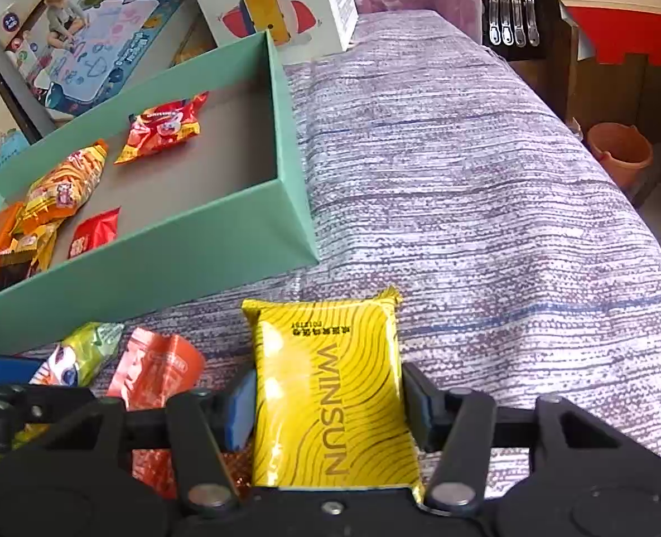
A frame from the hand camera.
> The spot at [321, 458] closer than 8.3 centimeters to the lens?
No.
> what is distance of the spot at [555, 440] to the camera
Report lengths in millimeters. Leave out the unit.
66
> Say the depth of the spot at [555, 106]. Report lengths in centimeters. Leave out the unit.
66.1
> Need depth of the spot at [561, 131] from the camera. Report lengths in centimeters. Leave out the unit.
24.9
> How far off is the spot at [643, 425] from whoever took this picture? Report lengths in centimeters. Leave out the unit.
12.7
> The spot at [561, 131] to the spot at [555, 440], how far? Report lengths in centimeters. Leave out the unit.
25.5
